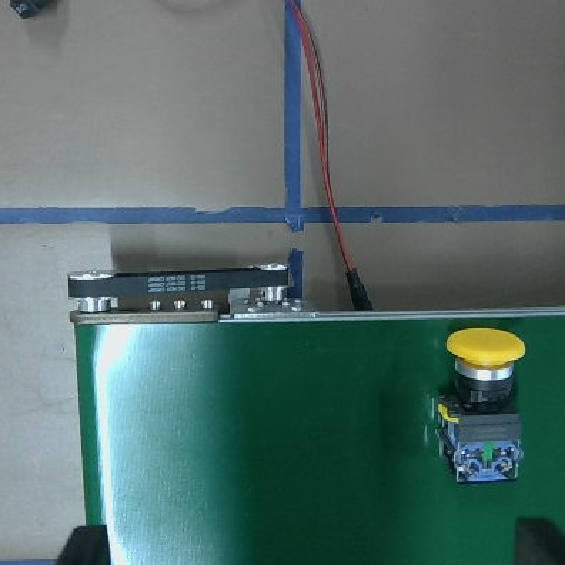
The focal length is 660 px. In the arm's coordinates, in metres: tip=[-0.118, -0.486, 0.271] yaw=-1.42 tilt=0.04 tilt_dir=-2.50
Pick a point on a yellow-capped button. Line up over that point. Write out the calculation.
Yellow-capped button: at (484, 347)
Going straight down, the gripper lands at: (270, 350)
Offset right in the picture ≈ 0.111 m
Offset up in the picture ≈ 0.005 m
Picture right, in the arm's axes = (cos(yaw), sin(yaw)) = (cos(-1.42), sin(-1.42)) = (0.150, -0.989)
Picture up, in the arm's axes = (-sin(yaw), cos(yaw)) = (0.989, 0.150)
Move = offset right × picture right + offset up × picture up = 0.111 × (0.150, -0.989) + 0.005 × (0.989, 0.150) = (0.022, -0.109) m
Goal = tip + move = (-0.118, -0.486) + (0.022, -0.109) = (-0.096, -0.595) m
Distance to move = √(0.022² + (-0.109)²) = 0.111 m
Lined up already (within 0.02 m)? 0.111 ≥ 0.02, so no
